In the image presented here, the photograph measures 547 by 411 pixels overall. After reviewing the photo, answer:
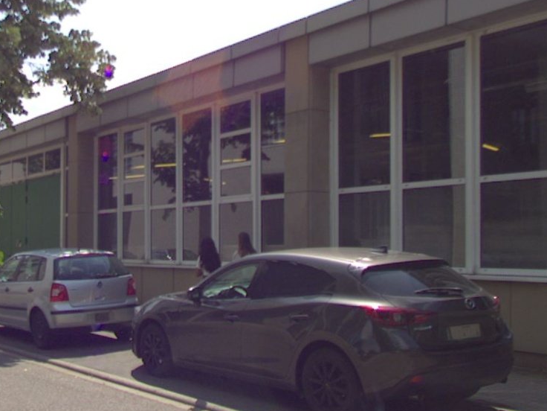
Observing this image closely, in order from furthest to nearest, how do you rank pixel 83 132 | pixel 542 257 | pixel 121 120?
pixel 83 132 > pixel 121 120 > pixel 542 257

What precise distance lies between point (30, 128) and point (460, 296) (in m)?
15.2

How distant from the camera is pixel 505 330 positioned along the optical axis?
6.91 metres

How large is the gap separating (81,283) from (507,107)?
65.7 ft

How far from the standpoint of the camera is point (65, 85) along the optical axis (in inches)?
558

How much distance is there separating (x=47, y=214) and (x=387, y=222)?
1038cm

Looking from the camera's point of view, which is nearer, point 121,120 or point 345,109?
point 345,109

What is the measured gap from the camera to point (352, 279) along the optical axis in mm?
6567

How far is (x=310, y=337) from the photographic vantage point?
6696 mm

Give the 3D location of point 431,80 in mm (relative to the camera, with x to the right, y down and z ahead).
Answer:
(2362, -1884, 12691)

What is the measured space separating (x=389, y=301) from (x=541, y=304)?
399cm

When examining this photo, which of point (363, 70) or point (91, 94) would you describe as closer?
point (363, 70)

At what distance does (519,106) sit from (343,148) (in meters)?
16.3

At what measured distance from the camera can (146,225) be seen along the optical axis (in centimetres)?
1596

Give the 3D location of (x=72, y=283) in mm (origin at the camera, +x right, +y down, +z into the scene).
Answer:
(-2909, 1096, 10484)

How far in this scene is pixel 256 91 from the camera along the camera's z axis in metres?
13.5

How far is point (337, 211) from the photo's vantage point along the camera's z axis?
12140 millimetres

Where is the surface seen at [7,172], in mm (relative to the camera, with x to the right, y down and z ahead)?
(-8053, -1024, 21656)

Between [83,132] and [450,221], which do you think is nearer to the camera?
[450,221]

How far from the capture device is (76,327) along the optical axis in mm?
10427

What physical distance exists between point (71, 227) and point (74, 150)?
1.82 metres

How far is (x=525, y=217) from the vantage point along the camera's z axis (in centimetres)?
1143

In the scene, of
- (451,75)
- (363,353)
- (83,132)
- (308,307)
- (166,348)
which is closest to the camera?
(363,353)
